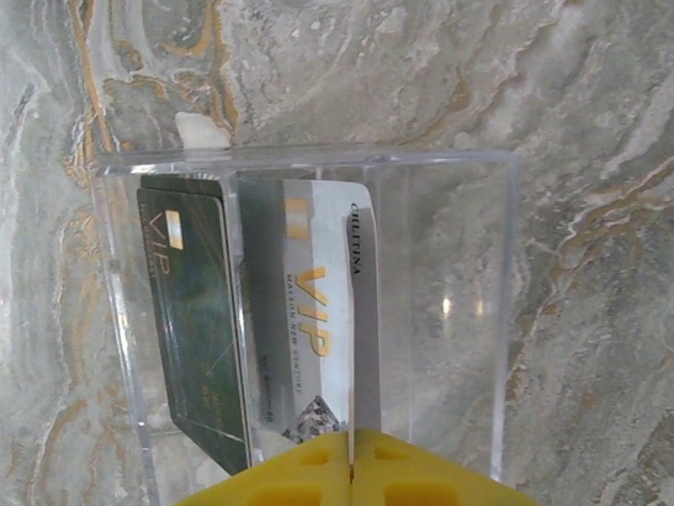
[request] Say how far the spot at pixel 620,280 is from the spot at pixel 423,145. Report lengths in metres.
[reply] ~0.101 m
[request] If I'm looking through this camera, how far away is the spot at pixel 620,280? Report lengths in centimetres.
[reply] ~19.4 cm
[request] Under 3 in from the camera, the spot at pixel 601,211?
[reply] nope
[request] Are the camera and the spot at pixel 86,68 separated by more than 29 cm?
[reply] nope
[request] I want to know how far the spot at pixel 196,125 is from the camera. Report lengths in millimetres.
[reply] ~161 mm
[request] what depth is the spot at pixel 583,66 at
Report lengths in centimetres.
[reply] ~17.2 cm
